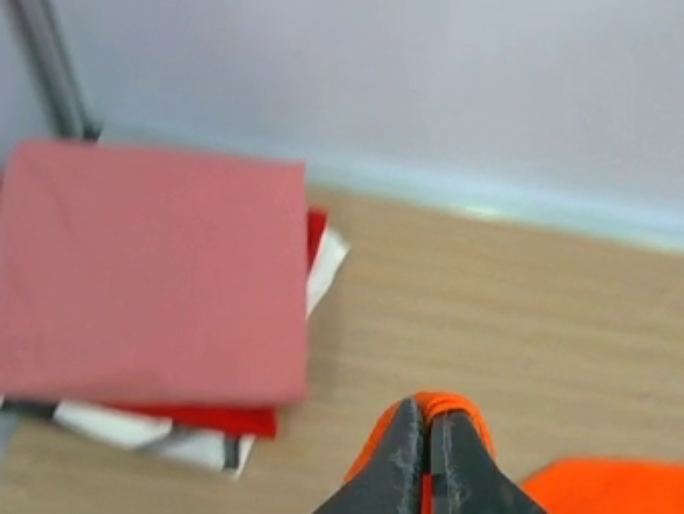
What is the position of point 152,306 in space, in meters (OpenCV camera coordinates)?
(-0.131, 0.036, 0.580)

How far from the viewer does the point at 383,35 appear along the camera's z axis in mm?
650

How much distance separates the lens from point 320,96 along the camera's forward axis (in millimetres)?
715

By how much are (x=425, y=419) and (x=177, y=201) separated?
0.52 m

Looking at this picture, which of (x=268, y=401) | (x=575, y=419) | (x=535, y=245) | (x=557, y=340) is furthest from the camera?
(x=535, y=245)

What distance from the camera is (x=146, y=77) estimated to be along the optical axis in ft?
2.44

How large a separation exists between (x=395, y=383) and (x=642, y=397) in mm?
209

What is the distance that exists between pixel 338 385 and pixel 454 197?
225 mm

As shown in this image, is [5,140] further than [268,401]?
Yes

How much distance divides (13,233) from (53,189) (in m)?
0.04

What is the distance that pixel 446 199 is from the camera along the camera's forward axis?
2.475 feet

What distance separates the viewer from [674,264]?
0.72 meters

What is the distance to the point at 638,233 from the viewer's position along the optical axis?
739mm

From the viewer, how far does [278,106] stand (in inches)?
28.95

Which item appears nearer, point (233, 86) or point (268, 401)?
point (268, 401)

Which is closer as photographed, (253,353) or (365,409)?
(253,353)

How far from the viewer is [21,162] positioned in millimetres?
637

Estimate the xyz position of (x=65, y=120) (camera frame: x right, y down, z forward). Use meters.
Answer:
(-0.249, -0.123, 0.777)

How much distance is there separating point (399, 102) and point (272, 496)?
347 millimetres

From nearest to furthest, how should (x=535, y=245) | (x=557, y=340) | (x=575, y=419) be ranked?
(x=575, y=419) → (x=557, y=340) → (x=535, y=245)

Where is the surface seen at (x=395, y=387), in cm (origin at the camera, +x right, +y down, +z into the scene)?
(4.4, 10.6, 63.9)

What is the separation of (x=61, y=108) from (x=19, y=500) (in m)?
0.36

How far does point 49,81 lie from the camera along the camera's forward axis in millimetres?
742
